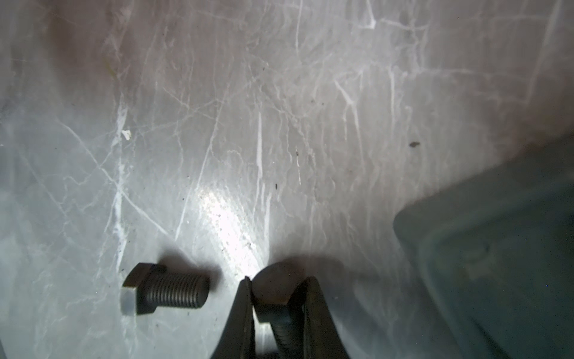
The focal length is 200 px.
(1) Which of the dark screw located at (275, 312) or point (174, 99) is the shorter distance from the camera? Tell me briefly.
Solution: The dark screw located at (275, 312).
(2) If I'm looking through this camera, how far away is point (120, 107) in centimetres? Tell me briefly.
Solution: Approximately 13.1 cm.
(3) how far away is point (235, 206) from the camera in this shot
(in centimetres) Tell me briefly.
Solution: The camera is 11.3 cm from point (235, 206).
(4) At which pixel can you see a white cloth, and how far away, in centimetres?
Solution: This image doesn't seem to have a white cloth in it.
